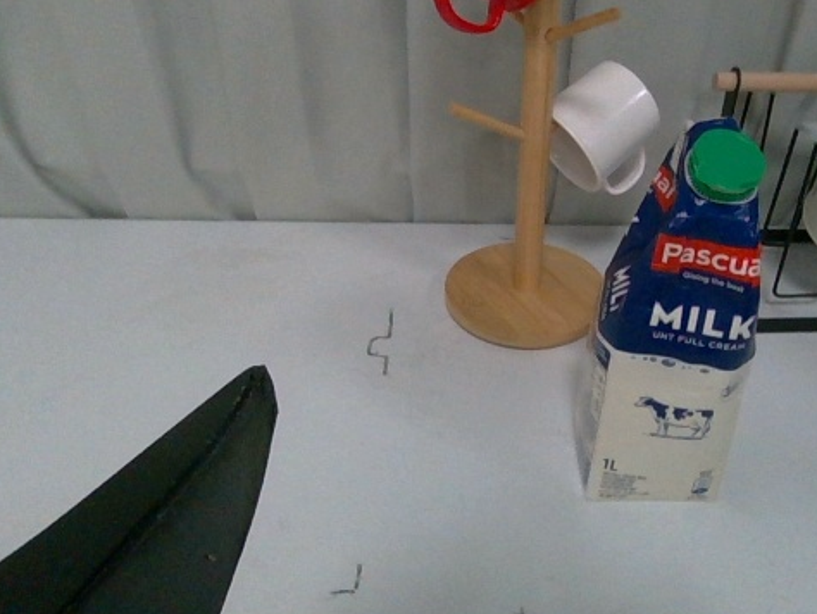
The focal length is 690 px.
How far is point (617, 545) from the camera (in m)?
0.361
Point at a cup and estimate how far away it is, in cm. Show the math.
Position in the image: (605, 114)
Opposite edges: (582, 187), (622, 66)
Size in pixels = sqrt((622 - 582)^2 + (187 - 66)^2) = 127 px
Physical size: about 9.0 cm
Depth = focal length * physical size / size in pixels = 690 * 9.0 / 127 = 48.9 cm
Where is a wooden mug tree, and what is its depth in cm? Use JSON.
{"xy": [524, 292], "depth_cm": 52.9}
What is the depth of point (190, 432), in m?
0.082
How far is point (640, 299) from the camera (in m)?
0.311
